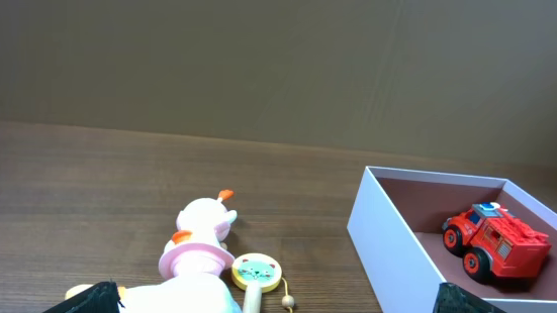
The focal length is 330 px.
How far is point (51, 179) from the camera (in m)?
0.429
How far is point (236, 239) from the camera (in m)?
0.377
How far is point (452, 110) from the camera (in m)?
0.640
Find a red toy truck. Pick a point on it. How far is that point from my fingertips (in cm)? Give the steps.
Where the fingertips would meet: pixel (275, 298), depth ≈ 9.5 cm
Red toy truck: pixel (501, 247), depth ≈ 33.9 cm
Forward = object depth - fingertip depth = 33.9 - 9.5 = 24.4 cm
Right of the fingertips ≈ 23.4 cm
Down from the fingertips ≈ 3.5 cm
Total distance = sqrt(forward^2 + right^2 + down^2) = sqrt(24.4^2 + 23.4^2 + 3.5^2) = 34.0 cm
